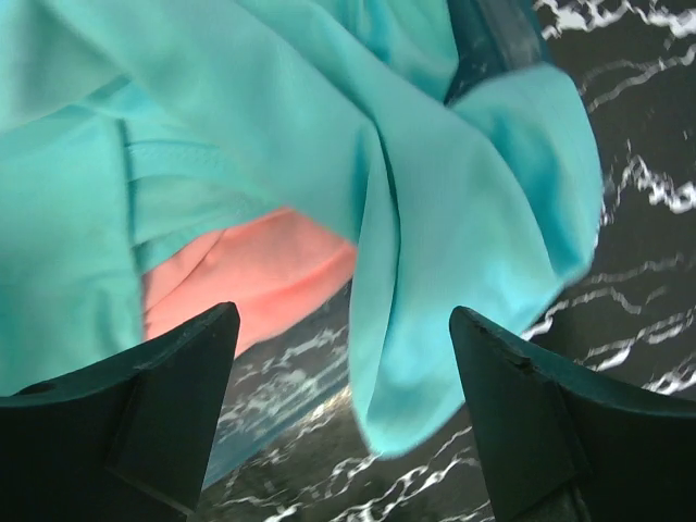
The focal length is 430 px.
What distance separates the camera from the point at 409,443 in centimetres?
19.9

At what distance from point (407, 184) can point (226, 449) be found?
0.830ft

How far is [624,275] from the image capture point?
0.974ft

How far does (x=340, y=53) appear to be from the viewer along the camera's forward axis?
146 millimetres

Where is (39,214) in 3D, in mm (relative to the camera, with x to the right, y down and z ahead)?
(-126, -20, 170)

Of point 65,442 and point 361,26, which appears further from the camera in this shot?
point 361,26

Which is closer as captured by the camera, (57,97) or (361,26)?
(57,97)

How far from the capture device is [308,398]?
0.996 ft

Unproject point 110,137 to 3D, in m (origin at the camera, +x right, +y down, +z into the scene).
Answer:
(-0.092, -0.049, 0.162)

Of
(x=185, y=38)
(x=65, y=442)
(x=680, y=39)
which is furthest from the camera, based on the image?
(x=680, y=39)

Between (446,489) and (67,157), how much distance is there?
1.137 ft

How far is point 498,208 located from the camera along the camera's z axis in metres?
0.165

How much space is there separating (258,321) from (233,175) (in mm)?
91

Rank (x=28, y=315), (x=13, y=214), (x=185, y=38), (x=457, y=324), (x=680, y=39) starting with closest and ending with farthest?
(x=185, y=38) < (x=457, y=324) < (x=13, y=214) < (x=28, y=315) < (x=680, y=39)

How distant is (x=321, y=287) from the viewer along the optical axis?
23.0cm

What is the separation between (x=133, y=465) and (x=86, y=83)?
0.129 meters

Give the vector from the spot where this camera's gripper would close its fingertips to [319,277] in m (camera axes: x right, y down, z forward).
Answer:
(-0.014, -0.012, 0.076)

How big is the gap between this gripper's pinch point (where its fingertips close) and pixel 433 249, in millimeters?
47

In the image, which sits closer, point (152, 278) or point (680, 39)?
point (152, 278)

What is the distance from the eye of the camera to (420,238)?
0.165 metres

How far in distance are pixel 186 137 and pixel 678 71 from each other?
28.6cm

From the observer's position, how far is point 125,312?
0.206 meters

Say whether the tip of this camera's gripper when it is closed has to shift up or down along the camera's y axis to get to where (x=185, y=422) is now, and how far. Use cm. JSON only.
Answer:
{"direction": "down", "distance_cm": 2.0}

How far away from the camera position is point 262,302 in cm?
22.7

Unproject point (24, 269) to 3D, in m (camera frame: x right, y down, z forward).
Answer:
(-0.140, 0.002, 0.180)

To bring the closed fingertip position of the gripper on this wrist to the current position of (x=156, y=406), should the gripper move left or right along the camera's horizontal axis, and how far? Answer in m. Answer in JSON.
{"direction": "left", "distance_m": 0.039}

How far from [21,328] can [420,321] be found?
0.596ft
